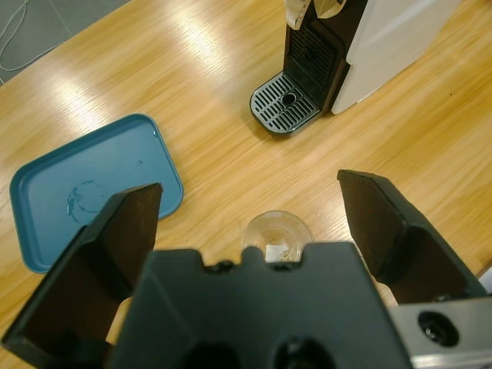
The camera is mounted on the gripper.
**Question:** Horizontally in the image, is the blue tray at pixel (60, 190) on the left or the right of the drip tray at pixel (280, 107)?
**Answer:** left

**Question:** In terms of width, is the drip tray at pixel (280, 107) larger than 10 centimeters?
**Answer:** no

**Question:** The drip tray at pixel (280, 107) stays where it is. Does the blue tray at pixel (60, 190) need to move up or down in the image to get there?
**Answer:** up

